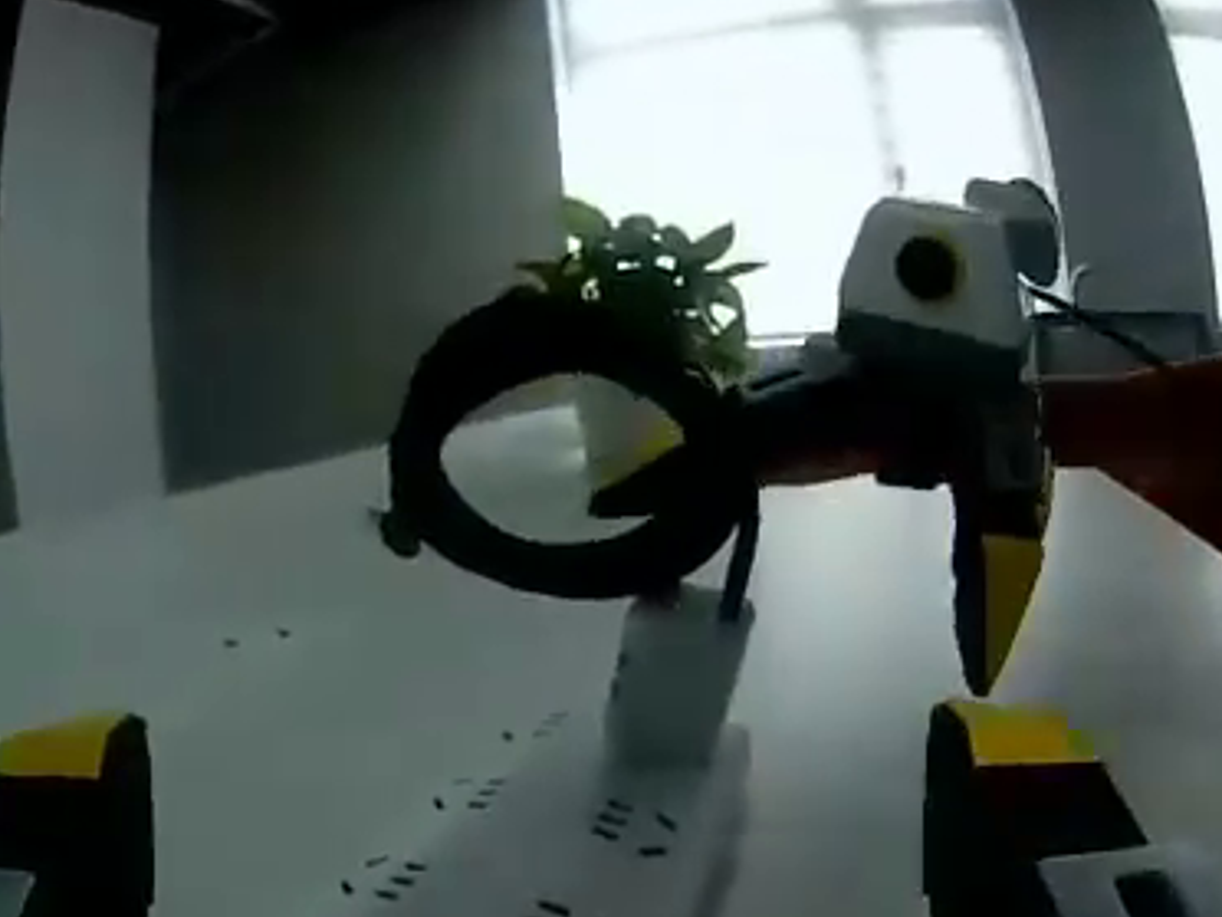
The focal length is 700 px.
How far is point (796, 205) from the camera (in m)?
2.097
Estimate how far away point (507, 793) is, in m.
0.184
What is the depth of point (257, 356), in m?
3.176
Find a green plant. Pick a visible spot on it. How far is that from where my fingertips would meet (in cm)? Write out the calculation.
Where the fingertips would meet: at (508, 669), depth ≈ 12.4 cm
Green plant: at (661, 277), depth ≈ 88.1 cm
Ahead = object depth - fingertip depth = 88.1 - 12.4 = 75.7 cm
Right of the fingertips ≈ 18.4 cm
Down from the fingertips ≈ -21.0 cm
Distance = √(ahead² + right² + down²) = √(75.7² + 18.4² + (-21.0)²) = 80.7 cm
